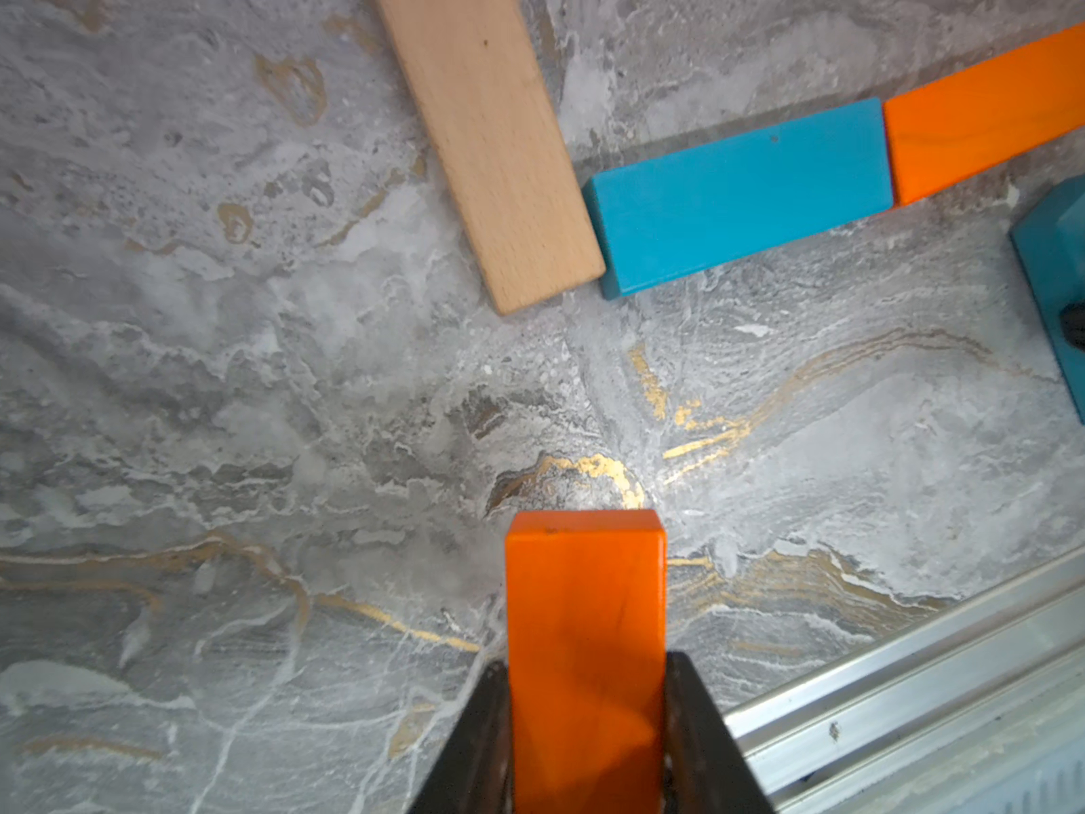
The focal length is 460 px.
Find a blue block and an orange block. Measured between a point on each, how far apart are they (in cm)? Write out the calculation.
Blue block: pixel (689, 210), depth ≈ 14.9 cm
Orange block: pixel (586, 561), depth ≈ 8.2 cm
Difference across the image ≈ 9.4 cm
Depth difference = 14.9 - 8.2 = 6.7 cm
Distance = √(difference across the image² + depth difference²) = √(9.4² + 6.7²) = 11.5 cm
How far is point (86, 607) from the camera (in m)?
0.14
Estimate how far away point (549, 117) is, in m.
0.14
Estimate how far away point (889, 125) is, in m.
0.16
